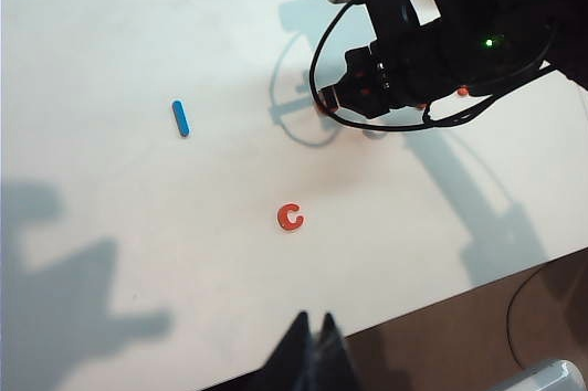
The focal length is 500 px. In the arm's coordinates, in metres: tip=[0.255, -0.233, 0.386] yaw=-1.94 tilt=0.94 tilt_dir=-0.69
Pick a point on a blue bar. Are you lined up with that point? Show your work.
Blue bar: pixel (180, 116)
Where the gripper would land if lowered straight down: (165, 322)
Gap right in the picture ≈ -0.015 m (as if seen from straight overhead; perspective puts the point's pixel right of the landing spot)
Gap up in the picture ≈ 0.166 m
Picture right, in the arm's axes = (cos(yaw), sin(yaw)) = (cos(-1.94), sin(-1.94)) = (-0.361, -0.933)
Picture up, in the arm's axes = (-sin(yaw), cos(yaw)) = (0.933, -0.361)
Move = gap right · picture right + gap up · picture up = -0.015 · (-0.361, -0.933) + 0.166 · (0.933, -0.361) = (0.160, -0.046) m
New position = tip + move = (0.255, -0.233) + (0.160, -0.046) = (0.415, -0.279) m
Distance to move = √(0.160² + (-0.046)²) = 0.166 m
Lined up (within 0.02 m)? 0.166 ≥ 0.02, so no
